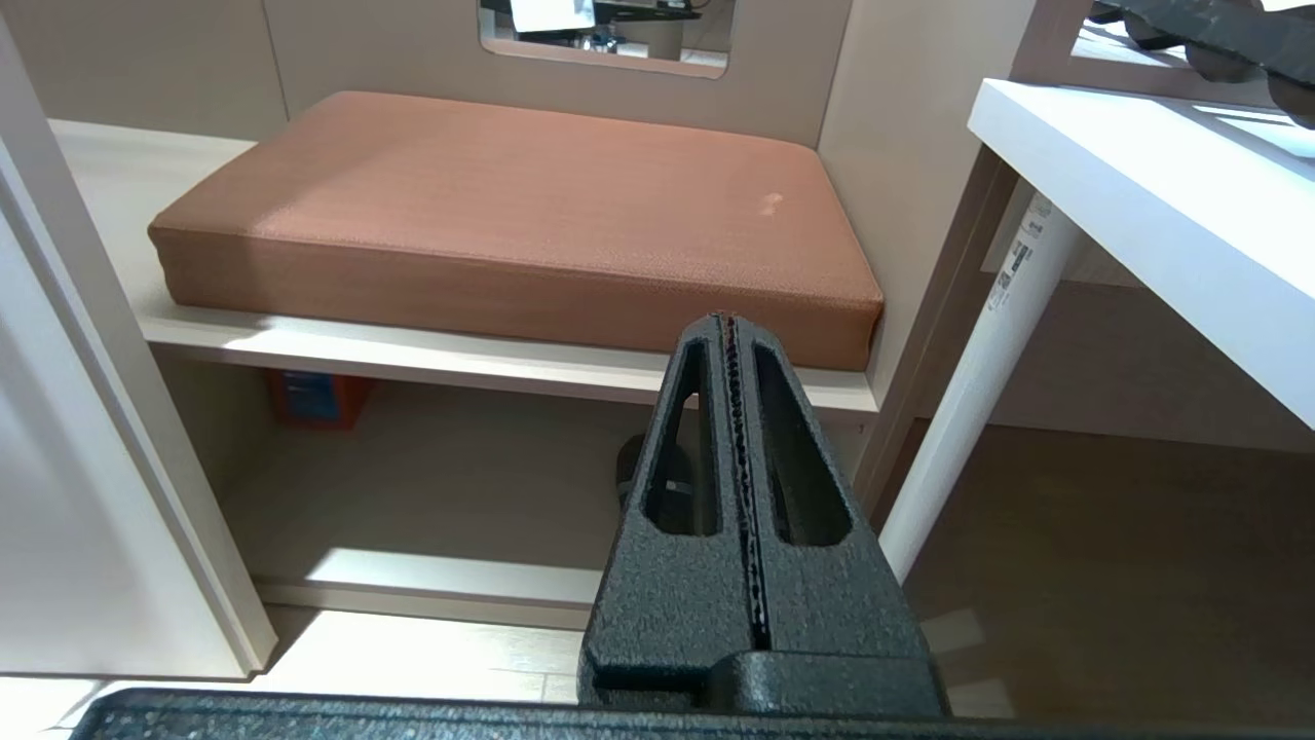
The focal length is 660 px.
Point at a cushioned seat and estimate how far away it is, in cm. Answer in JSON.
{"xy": [514, 205], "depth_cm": 65.8}
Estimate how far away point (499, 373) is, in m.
0.595
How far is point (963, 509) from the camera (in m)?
1.056
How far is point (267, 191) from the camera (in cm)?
61.8
